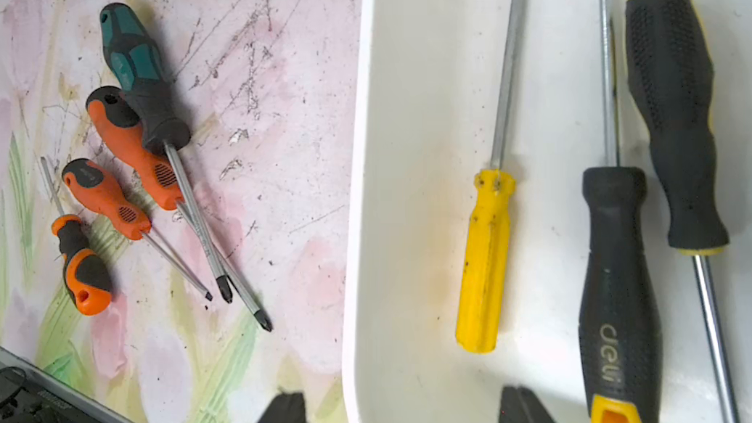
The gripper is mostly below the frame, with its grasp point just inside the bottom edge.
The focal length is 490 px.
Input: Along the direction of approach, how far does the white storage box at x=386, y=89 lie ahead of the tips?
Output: That'd be 0.102 m.
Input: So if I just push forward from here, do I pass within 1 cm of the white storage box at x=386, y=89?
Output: no
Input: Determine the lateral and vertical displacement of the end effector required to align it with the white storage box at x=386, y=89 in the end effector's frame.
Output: It's 0.005 m left and 0.024 m up.
